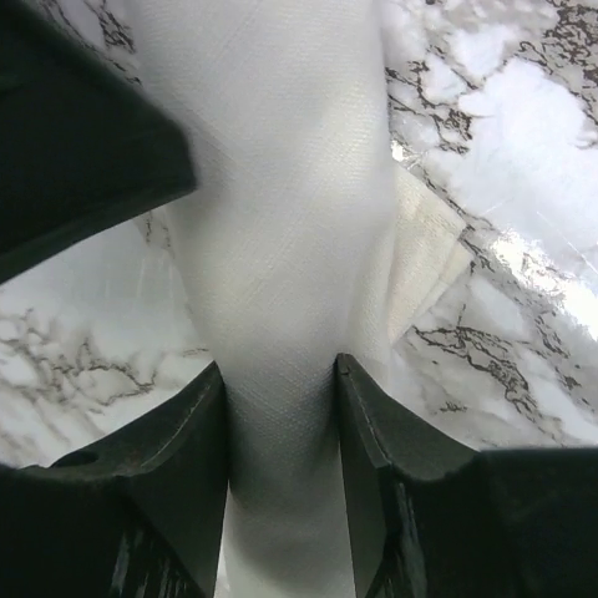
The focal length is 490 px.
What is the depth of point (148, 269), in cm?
16.7
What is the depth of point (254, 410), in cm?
13.0
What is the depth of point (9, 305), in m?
0.18
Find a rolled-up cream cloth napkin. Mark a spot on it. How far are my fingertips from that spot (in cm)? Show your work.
Where the fingertips would meet: pixel (286, 366), depth ≈ 14.9 cm
Rolled-up cream cloth napkin: pixel (312, 248), depth ≈ 12.7 cm
Ahead = object depth - fingertip depth = 12.7 - 14.9 = -2.2 cm
Right of the fingertips ≈ 0.8 cm
Down from the fingertips ≈ -3.3 cm
Distance = √(ahead² + right² + down²) = √((-2.2)² + 0.8² + (-3.3)²) = 4.0 cm
